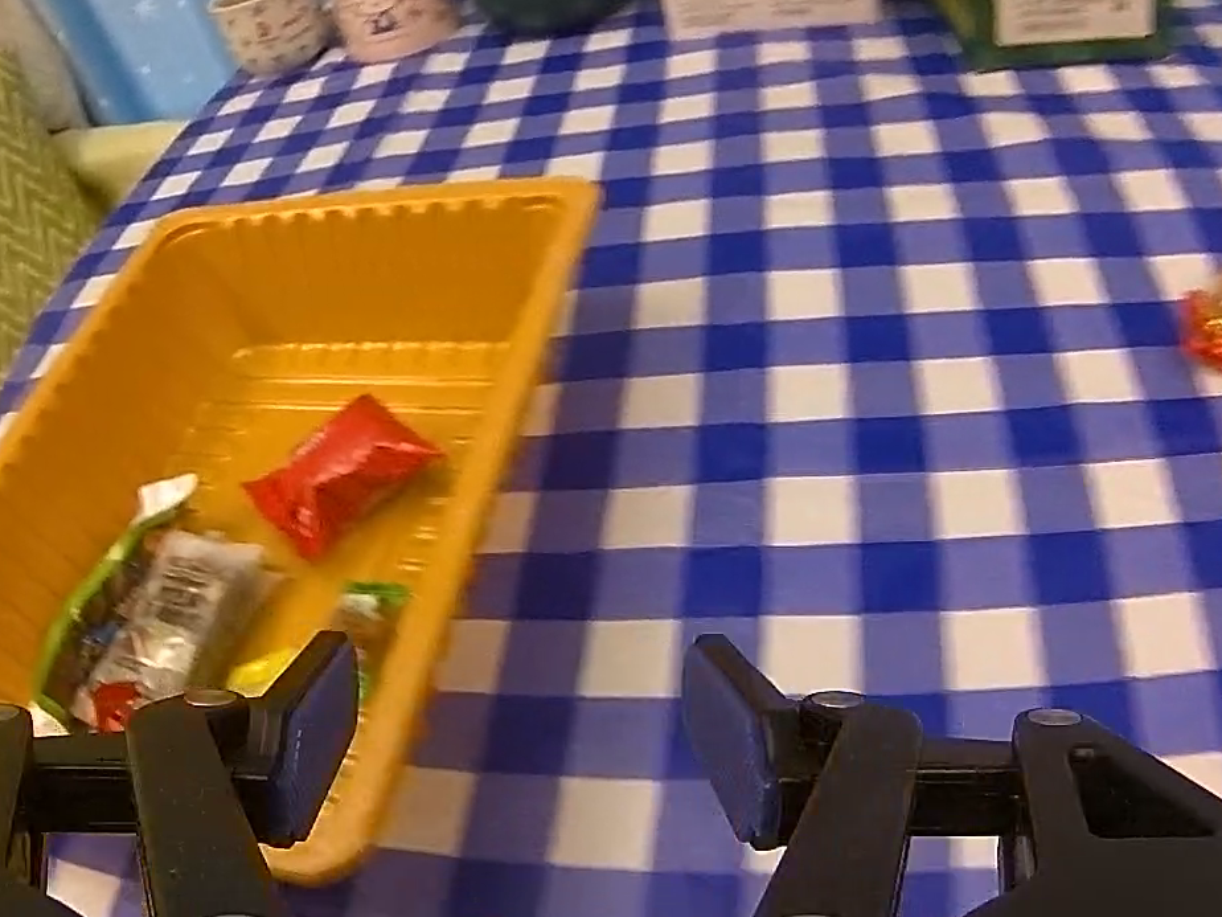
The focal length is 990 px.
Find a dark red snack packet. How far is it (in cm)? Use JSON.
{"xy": [364, 449], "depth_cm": 35.7}
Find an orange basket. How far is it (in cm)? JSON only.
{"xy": [246, 323], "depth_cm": 45.9}
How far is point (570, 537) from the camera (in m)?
0.342
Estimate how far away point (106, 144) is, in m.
1.237
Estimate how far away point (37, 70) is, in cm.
123.6
